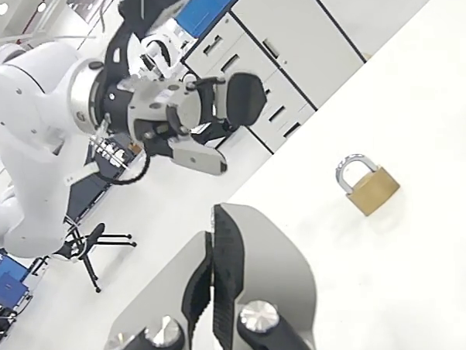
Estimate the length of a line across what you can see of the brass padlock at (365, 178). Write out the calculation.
Actual size ≈ 4.0 cm
Edge pixels: (347, 197), (378, 166)
Size in pixels = √((378 - 347)² + (197 - 166)²) = 44 px
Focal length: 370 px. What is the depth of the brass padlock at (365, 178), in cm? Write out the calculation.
Distance from the camera = focal length × actual size / size in pixels = 370 × 4.0 / 44 = 33.6 cm
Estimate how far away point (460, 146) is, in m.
0.323
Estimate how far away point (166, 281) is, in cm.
10.1
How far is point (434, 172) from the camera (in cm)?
33.0
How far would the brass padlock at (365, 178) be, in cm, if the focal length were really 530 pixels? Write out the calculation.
Distance from the camera = focal length × actual size / size in pixels = 530 × 4.0 / 44 = 48.2 cm
